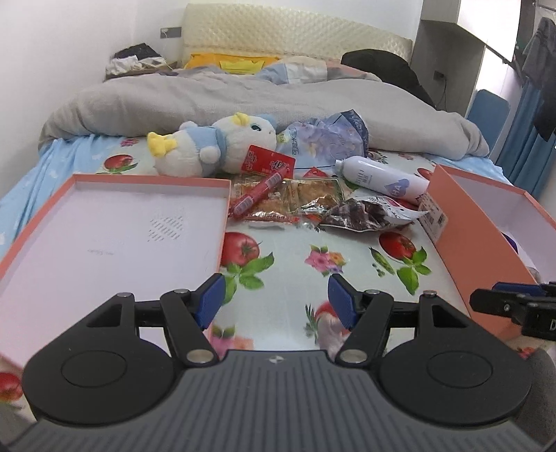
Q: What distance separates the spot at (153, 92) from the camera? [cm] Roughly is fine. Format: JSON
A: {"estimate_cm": 57}
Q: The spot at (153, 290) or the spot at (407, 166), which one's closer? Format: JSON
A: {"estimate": "spot at (153, 290)"}
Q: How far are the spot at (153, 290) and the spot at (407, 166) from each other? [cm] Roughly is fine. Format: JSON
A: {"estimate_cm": 66}
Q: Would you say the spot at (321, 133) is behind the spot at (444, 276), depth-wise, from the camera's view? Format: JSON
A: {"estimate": true}
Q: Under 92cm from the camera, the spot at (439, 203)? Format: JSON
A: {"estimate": true}
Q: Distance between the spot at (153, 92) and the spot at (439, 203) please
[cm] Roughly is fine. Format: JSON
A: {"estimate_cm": 71}
